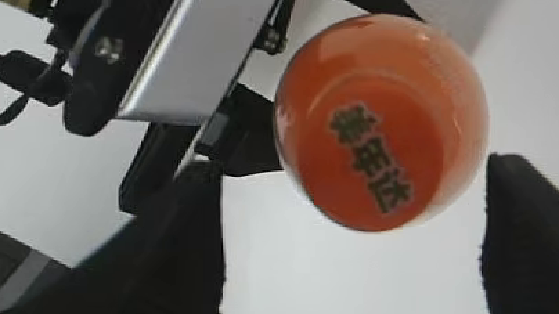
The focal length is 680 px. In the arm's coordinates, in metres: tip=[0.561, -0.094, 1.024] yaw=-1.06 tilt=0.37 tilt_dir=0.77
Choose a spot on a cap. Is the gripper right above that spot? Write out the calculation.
Cap: at (382, 122)
Spot straight below the gripper: (356, 207)
Error right in the image ≈ 0.005 m
Error up in the image ≈ 0.015 m
Image right, in the arm's axes = (cos(yaw), sin(yaw)) = (cos(-1.06), sin(-1.06)) = (0.489, -0.872)
Image up, in the arm's axes = (-sin(yaw), cos(yaw)) = (0.872, 0.489)
Move = error right × image right + error up × image up = 0.005 × (0.489, -0.872) + 0.015 × (0.872, 0.489) = (0.016, 0.003) m
New position = tip + move = (0.561, -0.094) + (0.016, 0.003) = (0.577, -0.091) m
Distance to move = √(0.016² + 0.003²) = 0.016 m
Lined up (within 0.02 m)? 0.016 < 0.02, so yes
